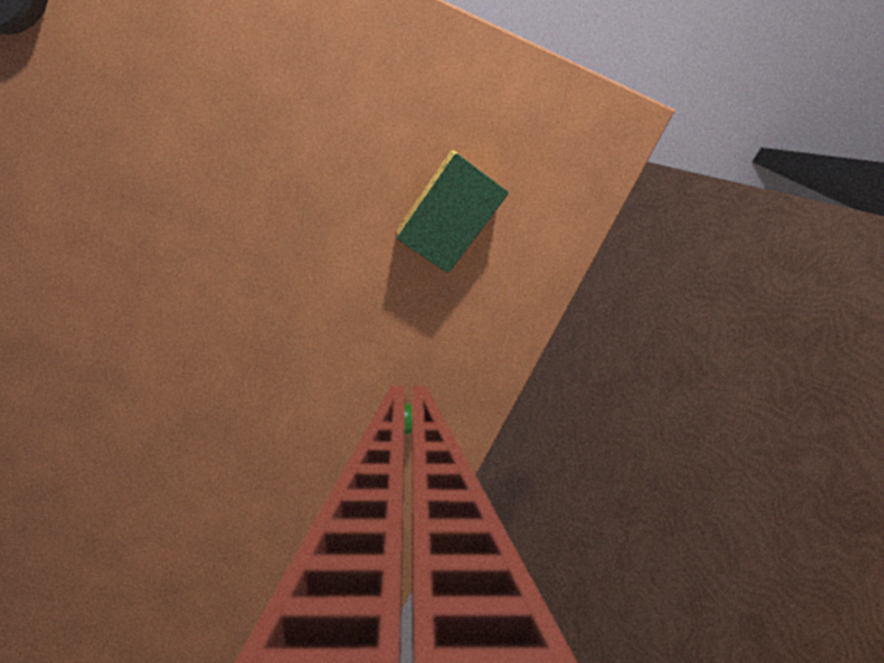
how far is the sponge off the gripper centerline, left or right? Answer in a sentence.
It's 4 cm right.
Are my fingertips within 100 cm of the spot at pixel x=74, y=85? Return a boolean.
true
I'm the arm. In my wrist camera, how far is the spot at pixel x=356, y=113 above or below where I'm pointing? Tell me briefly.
Target offset 7 cm up.
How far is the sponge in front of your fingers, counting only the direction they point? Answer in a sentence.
The sponge is 29 cm ahead.
